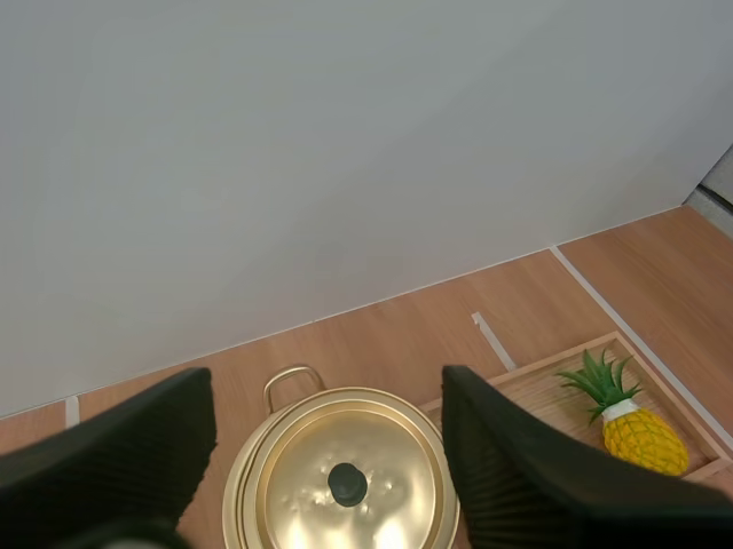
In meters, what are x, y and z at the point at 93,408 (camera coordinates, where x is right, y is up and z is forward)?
(-0.287, -0.139, 0.449)

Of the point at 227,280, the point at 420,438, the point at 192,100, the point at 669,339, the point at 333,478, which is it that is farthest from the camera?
the point at 669,339

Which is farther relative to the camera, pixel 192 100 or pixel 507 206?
pixel 507 206

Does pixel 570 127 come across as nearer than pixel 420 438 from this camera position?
No

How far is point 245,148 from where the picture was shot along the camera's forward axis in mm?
310

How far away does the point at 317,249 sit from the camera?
431mm

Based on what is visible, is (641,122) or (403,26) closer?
(403,26)

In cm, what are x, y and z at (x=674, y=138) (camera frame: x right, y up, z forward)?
(36.1, 16.2, 53.2)

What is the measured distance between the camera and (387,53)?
0.294 m

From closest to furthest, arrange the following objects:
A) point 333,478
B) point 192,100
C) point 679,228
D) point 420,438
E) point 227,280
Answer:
point 192,100 < point 333,478 < point 420,438 < point 227,280 < point 679,228

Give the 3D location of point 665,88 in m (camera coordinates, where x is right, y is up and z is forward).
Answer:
(0.295, 0.187, 0.446)

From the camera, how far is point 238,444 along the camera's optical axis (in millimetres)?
433

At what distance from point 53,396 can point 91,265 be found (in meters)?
0.197

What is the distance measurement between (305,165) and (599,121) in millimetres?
306

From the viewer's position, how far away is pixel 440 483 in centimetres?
34.2

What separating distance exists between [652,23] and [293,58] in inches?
12.02

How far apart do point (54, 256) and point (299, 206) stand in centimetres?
18.3

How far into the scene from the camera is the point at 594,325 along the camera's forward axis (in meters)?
0.545

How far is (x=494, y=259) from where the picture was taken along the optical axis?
58.9 centimetres

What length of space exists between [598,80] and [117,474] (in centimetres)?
45.3

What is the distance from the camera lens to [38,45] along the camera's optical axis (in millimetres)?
218

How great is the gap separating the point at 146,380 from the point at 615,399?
1.559 ft

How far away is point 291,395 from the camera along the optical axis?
18.49 inches
